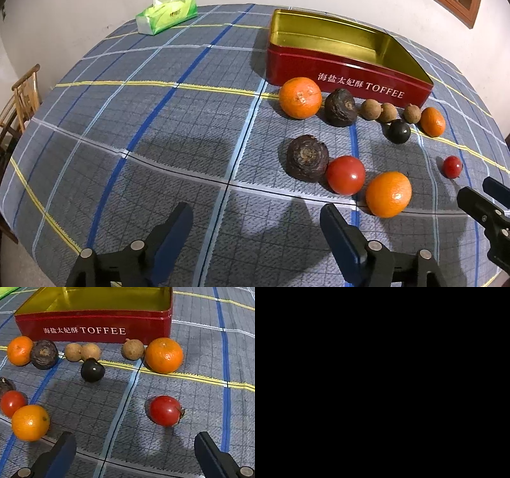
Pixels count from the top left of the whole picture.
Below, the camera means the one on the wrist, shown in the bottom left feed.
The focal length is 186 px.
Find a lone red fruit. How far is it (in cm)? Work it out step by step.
Location: (165, 410)
Edges: (155, 423), (171, 396)
Apparent size = √((171 − 155)² + (423 − 396)²) = 31 px
Real size ≈ 2.7 cm
Distance from the camera = focal length × real size / apparent size = 186 × 2.7 / 31 = 16.2 cm
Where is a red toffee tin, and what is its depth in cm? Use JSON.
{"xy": [94, 328], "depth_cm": 22.3}
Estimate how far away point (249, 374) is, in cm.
20.2
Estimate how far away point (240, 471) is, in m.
0.068
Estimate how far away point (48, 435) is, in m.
0.166
